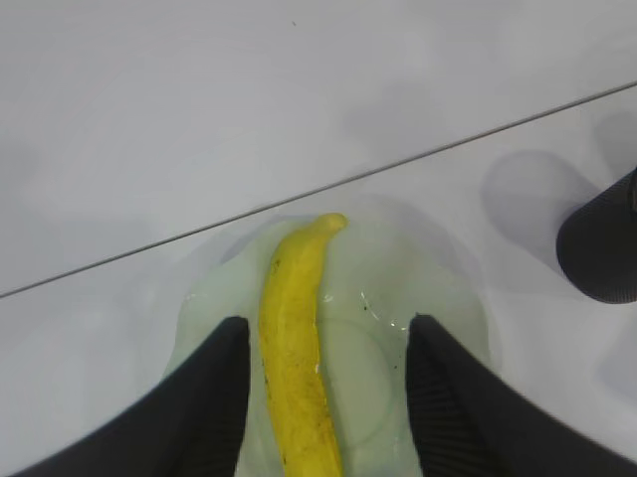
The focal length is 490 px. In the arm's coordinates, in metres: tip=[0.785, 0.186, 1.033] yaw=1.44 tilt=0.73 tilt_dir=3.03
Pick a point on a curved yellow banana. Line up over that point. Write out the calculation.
Curved yellow banana: pixel (289, 337)
Where the gripper would land: (328, 388)
Gap right in the picture ≈ -0.026 m
Gap up in the picture ≈ 0.030 m
Picture right, in the arm's axes = (cos(yaw), sin(yaw)) = (cos(1.44), sin(1.44)) = (0.130, 0.991)
Picture up, in the arm's axes = (-sin(yaw), cos(yaw)) = (-0.991, 0.130)
Move = gap right × picture right + gap up × picture up = -0.026 × (0.130, 0.991) + 0.030 × (-0.991, 0.130) = (-0.033, -0.022) m
Goal = tip + move = (0.785, 0.186) + (-0.033, -0.022) = (0.752, 0.164) m
Length of the move = √((-0.033)² + (-0.022)²) = 0.040 m
Lined up already (within 0.02 m)? 0.040 ≥ 0.02, so no
